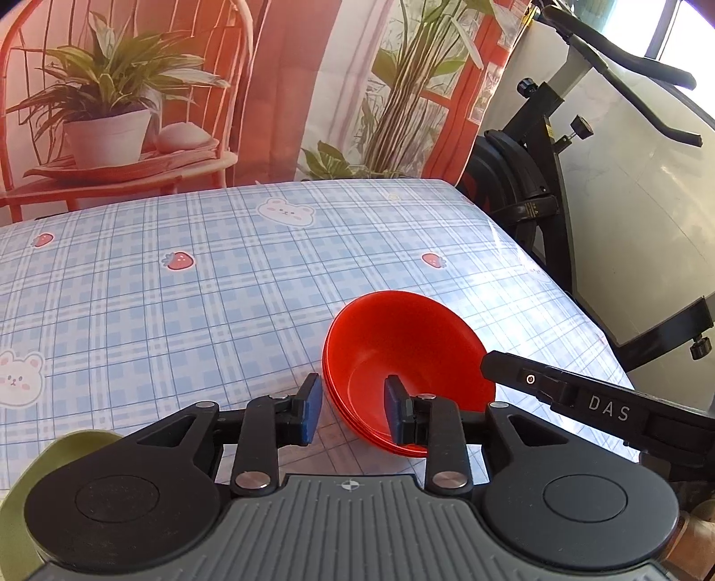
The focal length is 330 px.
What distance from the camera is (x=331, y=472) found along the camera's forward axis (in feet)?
0.635

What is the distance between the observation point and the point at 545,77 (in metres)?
0.708

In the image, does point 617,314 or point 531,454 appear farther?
point 617,314

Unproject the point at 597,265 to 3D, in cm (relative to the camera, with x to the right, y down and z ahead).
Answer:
(72.9, -10.5, 79.3)

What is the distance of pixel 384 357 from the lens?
0.231 metres

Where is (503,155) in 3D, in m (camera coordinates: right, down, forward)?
(0.369, -0.351, 0.696)

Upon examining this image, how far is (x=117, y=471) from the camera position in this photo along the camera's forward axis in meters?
0.052

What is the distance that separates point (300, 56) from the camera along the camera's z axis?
396mm

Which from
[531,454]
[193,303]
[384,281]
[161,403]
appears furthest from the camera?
[384,281]

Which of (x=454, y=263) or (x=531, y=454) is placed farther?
(x=454, y=263)

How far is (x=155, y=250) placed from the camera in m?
0.273

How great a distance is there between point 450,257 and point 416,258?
4.9cm

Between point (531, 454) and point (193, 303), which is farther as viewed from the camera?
point (193, 303)

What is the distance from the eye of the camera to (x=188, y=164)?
453 mm

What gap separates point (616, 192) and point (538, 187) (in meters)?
0.328

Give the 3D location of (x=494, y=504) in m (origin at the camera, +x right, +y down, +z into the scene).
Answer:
(0.026, 0.038, 0.049)

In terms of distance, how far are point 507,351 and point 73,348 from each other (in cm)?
38.5

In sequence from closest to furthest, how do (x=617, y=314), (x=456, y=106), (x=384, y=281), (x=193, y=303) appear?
(x=193, y=303) → (x=384, y=281) → (x=456, y=106) → (x=617, y=314)

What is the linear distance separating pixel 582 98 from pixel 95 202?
1.204m

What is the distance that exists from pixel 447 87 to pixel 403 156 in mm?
172

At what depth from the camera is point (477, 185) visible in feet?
2.581

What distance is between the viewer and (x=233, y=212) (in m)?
0.336

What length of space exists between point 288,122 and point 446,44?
319mm
